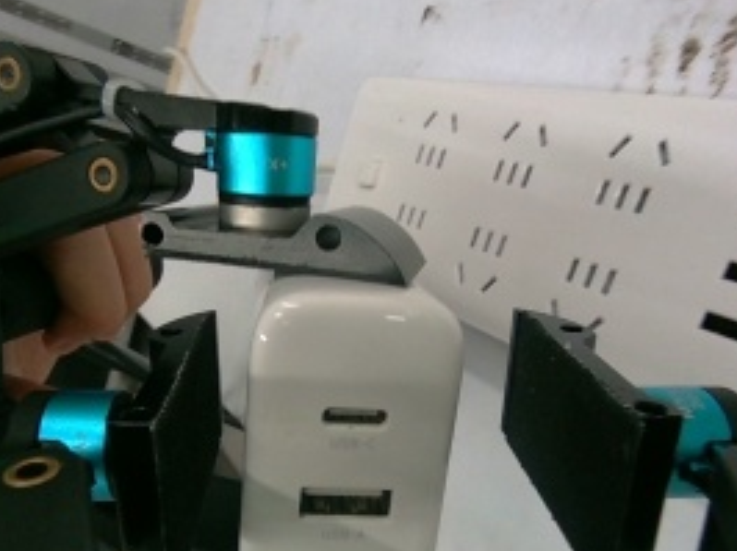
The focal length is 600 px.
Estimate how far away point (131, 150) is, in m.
0.07
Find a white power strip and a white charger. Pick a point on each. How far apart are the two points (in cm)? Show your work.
White power strip: pixel (671, 217), depth ~ 16.8 cm
White charger: pixel (356, 341), depth ~ 6.3 cm
Offset across the image ~ 10.3 cm
Depth offset = 16.8 - 6.3 = 10.5 cm
Straight-line distance = sqrt(offset across the image**2 + depth offset**2) = sqrt(10.3**2 + 10.5**2) = 14.7 cm
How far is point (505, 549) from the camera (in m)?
0.23
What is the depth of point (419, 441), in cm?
6.5
